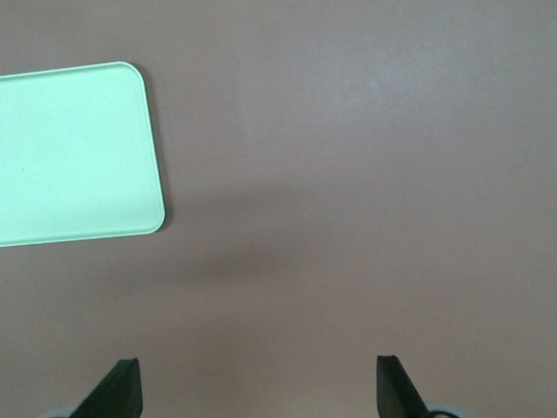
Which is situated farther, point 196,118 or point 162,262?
point 162,262

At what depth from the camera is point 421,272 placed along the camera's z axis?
639 mm

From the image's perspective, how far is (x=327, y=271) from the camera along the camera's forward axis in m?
0.651

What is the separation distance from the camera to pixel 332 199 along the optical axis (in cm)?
62.8

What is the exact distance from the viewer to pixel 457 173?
0.606 meters

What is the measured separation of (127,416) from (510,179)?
2.060 ft

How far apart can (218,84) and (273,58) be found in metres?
0.091

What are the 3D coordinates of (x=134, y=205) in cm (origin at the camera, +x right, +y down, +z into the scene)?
(-23.2, -0.5, 65.0)

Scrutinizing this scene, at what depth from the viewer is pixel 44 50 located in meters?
0.616

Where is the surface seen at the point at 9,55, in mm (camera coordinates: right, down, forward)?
(-412, -235, 621)

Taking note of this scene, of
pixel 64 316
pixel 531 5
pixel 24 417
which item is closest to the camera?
pixel 531 5

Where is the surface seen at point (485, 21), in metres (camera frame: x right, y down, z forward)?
(0.294, -0.266, 0.563)

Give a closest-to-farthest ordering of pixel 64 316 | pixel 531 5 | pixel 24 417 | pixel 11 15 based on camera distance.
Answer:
1. pixel 531 5
2. pixel 11 15
3. pixel 64 316
4. pixel 24 417

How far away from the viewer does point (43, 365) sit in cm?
72.3

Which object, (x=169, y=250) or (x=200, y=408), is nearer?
(x=169, y=250)

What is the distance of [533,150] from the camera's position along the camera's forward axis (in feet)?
1.940

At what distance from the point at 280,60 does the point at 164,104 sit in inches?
7.42

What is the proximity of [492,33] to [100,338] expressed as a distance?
2.604ft

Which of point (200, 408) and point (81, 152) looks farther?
point (200, 408)

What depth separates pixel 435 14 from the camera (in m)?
0.566

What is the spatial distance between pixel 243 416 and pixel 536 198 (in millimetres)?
612

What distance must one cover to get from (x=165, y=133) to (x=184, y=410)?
0.491 m

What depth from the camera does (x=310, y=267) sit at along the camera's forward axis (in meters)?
0.651
